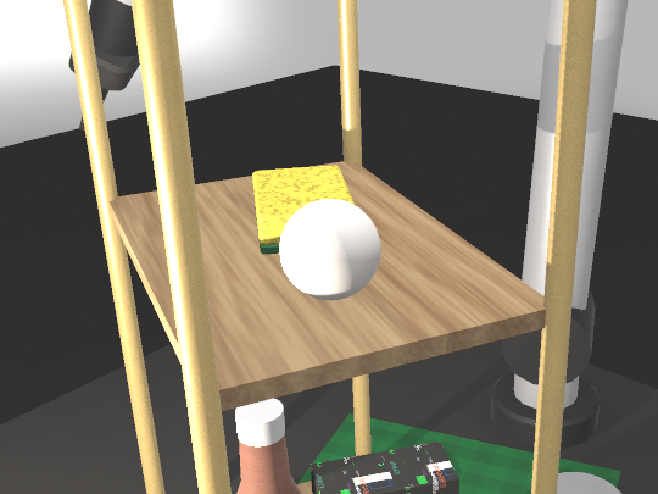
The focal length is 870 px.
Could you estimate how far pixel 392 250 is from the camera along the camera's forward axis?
552 mm

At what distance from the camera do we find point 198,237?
375 millimetres

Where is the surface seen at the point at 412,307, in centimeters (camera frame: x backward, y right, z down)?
(-47.9, 4.6, 3.4)

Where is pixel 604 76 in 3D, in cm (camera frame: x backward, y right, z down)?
(-74.4, 24.0, -14.9)

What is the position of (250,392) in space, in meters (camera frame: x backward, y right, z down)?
(-0.419, -0.038, 0.070)

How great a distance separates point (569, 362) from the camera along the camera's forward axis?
83.7 cm

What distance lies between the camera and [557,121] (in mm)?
429

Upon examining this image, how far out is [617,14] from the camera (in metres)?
0.724

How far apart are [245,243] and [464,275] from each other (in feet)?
0.490

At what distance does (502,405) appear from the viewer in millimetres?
895

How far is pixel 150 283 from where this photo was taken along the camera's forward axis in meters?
0.524

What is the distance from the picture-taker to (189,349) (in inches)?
15.42

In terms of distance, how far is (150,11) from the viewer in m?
0.333

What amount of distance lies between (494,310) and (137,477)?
0.531 m
